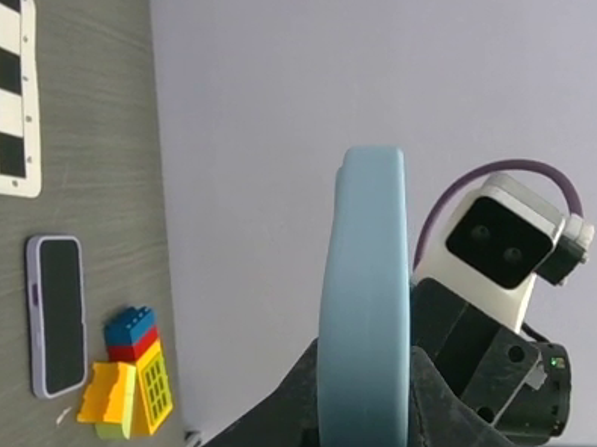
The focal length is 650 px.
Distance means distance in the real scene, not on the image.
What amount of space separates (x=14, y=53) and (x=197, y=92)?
334 millimetres

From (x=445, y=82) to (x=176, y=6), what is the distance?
38.2 centimetres

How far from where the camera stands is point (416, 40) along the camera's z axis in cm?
87.5

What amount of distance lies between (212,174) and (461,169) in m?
0.348

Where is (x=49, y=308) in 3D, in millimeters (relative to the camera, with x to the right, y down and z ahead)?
(-231, 81, 637)

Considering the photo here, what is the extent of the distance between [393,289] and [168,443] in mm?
890

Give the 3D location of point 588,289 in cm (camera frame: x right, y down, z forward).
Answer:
(40.0, 9.0, 85.6)

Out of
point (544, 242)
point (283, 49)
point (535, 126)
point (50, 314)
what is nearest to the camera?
point (544, 242)

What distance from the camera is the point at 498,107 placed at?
0.861 m

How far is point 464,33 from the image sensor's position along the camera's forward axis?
86.2cm

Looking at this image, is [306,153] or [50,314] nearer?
[50,314]

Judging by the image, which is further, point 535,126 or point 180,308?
point 180,308

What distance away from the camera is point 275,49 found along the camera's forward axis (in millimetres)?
913

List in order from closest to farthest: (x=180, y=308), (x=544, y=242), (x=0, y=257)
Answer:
1. (x=544, y=242)
2. (x=0, y=257)
3. (x=180, y=308)

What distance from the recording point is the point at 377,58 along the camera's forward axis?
887 mm

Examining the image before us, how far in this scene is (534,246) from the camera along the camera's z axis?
0.938 ft

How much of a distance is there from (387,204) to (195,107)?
34.10 inches

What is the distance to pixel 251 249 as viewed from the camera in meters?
0.943

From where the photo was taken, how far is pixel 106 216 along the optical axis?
77.4cm

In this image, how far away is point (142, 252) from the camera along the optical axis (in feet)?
2.825

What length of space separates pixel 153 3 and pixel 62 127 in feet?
1.027

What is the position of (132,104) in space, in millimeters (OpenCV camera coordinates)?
(-203, -146, 853)

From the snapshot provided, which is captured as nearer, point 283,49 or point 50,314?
point 50,314
